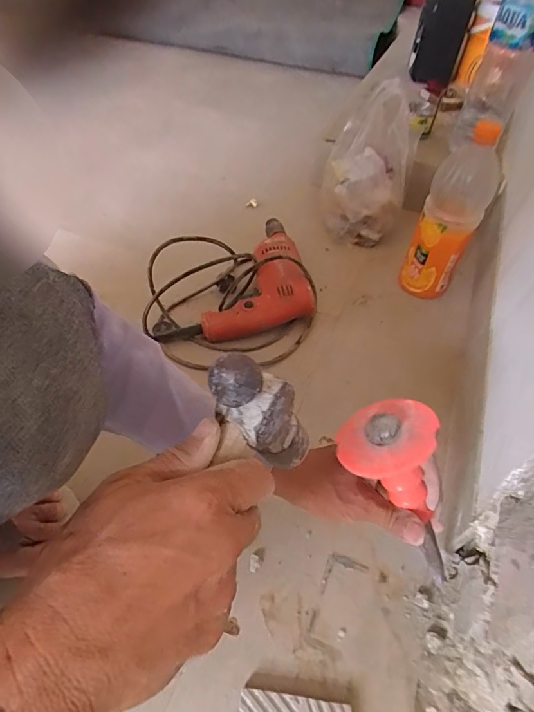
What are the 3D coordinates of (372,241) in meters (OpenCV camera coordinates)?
(0.199, -0.214, 0.813)

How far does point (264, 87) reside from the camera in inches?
48.62

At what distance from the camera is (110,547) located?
0.586 ft

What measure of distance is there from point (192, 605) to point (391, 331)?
573 millimetres

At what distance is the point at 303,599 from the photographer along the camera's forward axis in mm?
428

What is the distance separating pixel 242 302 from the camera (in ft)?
2.08

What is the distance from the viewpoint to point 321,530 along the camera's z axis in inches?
18.54

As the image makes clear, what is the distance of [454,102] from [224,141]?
57.8 cm

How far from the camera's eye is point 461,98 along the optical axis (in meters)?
1.06

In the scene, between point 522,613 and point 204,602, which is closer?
point 204,602

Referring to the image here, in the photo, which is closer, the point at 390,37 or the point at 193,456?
the point at 193,456

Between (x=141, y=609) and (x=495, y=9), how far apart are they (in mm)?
1510

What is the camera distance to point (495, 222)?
2.894 feet

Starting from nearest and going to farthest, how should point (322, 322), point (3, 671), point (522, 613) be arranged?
point (3, 671)
point (522, 613)
point (322, 322)

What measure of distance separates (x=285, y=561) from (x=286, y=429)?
0.834ft

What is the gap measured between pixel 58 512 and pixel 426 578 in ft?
1.27

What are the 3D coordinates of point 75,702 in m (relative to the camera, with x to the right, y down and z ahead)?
(-0.070, 0.126, 0.158)

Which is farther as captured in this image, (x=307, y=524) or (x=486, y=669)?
(x=307, y=524)

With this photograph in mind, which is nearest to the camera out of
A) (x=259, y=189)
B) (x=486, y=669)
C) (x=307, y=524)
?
(x=486, y=669)

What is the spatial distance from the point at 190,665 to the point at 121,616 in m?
0.28

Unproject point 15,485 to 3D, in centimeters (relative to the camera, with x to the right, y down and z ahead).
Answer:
(-8.7, 4.5, 15.0)

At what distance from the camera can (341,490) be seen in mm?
346

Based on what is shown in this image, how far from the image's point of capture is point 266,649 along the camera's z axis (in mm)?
398
